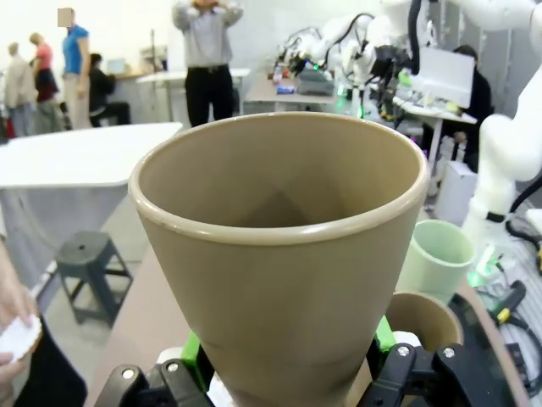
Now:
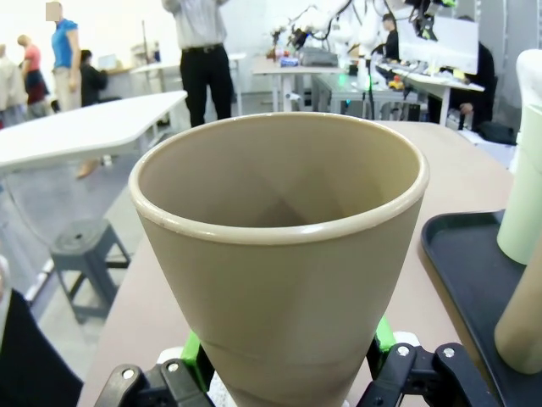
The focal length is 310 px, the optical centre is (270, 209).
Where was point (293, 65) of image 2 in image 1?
[289, 93]
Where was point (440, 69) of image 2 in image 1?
[435, 100]
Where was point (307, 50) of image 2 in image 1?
[305, 77]
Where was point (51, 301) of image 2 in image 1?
[53, 300]
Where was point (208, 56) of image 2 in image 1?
[212, 76]
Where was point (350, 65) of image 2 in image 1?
[347, 90]
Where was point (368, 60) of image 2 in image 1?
[362, 91]
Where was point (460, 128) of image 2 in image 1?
[452, 157]
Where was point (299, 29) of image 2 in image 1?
[297, 56]
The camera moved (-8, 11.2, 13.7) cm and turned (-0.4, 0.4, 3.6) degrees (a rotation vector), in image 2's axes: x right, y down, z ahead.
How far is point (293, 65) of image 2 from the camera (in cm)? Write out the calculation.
Match in image 1: (289, 93)
Lens distortion: too large to triangulate
Estimated depth ≈ 177.5 cm
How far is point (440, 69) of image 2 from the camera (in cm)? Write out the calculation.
Match in image 1: (435, 100)
Lens distortion: too large to triangulate
Estimated depth ≈ 181.2 cm
